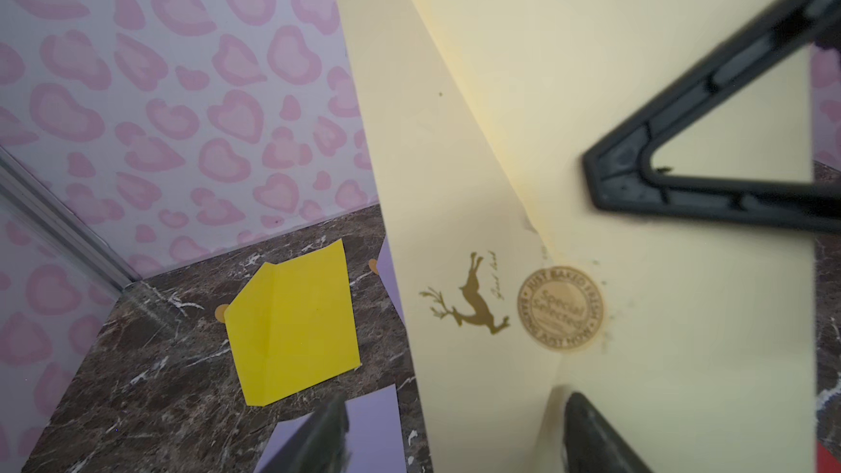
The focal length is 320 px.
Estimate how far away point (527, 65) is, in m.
0.09
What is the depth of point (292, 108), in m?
0.49
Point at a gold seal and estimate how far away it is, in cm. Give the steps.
Pixel: (560, 303)
Edges: (517, 308), (603, 308)
Apparent size = 603 − 517 = 86 px
Real size ≈ 2.3 cm
Depth = focal length × real size ÷ apparent size = 320 × 2.3 ÷ 86 = 8.6 cm
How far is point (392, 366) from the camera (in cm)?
37.3
